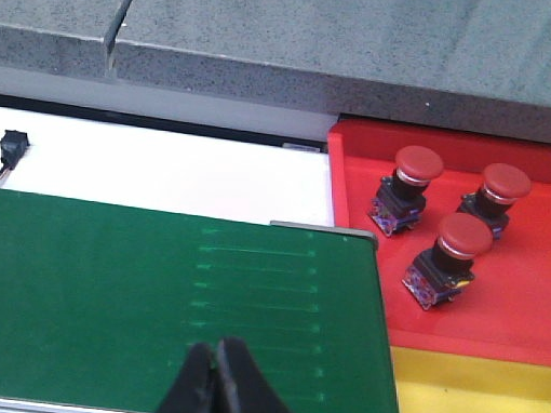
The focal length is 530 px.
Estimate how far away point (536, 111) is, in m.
0.476
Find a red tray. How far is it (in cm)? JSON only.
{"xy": [507, 315], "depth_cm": 42.9}
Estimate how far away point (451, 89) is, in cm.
47.1
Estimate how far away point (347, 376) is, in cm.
30.9
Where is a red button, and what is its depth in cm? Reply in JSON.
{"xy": [466, 236], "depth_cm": 37.7}
